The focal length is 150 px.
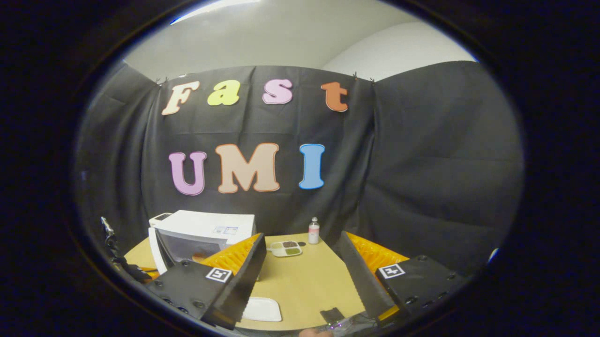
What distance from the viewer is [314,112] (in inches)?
36.14

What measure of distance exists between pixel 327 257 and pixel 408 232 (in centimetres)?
49.2

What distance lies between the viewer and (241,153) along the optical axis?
837 mm

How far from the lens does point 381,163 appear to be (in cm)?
90.9

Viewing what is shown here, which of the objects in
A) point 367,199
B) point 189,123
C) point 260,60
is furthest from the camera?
point 260,60

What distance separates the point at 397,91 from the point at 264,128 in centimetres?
94.4

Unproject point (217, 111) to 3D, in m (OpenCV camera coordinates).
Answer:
(-0.522, -0.431, 0.764)

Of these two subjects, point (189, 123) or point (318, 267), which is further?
point (189, 123)

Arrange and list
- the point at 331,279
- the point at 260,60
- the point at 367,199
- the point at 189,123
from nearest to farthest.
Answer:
the point at 331,279 < the point at 189,123 < the point at 367,199 < the point at 260,60

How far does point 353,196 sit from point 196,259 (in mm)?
1069

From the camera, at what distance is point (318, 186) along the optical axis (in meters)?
0.97

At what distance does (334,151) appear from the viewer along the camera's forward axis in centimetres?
98.0

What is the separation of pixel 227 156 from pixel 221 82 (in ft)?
1.97

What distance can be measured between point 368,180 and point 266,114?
872 mm

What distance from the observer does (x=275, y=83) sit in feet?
2.79

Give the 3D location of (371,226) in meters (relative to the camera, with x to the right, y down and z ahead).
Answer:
(0.511, 0.451, 0.932)

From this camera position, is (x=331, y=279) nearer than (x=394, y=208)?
Yes

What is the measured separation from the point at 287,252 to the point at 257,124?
84.3 centimetres

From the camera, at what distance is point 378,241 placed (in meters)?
0.83

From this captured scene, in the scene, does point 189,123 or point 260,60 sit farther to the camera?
point 260,60

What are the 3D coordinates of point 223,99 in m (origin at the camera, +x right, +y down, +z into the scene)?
(-0.496, -0.524, 0.760)

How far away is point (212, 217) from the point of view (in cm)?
59.6

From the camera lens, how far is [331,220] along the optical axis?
1025mm
